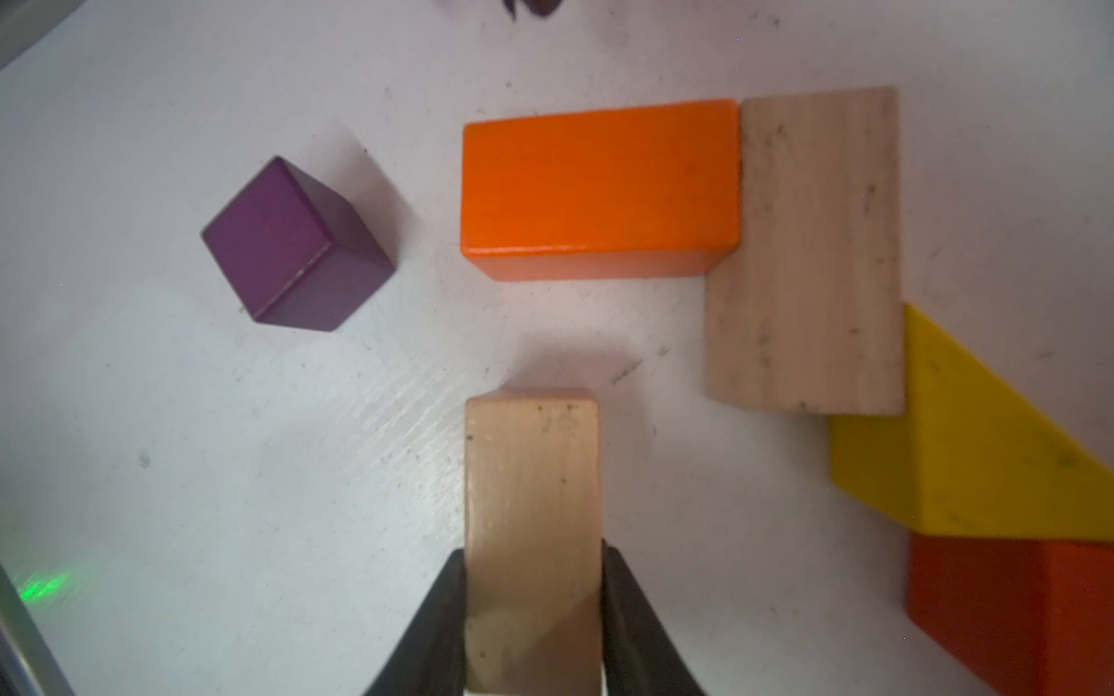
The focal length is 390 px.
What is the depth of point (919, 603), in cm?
9.2
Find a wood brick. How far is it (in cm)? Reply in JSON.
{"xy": [807, 253], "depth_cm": 7.8}
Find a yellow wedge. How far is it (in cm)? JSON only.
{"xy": [964, 445], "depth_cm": 7.3}
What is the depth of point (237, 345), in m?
0.128
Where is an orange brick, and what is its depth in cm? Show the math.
Position in the image: (596, 187)
Edge pixels: (461, 198), (739, 186)
Size in pixels = sqrt((739 - 461)^2 + (198 - 186)^2) = 278 px
True size ≈ 6.0 cm
Distance from the camera = focal length * true size / size in pixels = 390 * 6.0 / 278 = 8.4 cm
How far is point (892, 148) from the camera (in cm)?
7.6
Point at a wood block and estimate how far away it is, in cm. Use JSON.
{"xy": [529, 459], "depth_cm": 7.9}
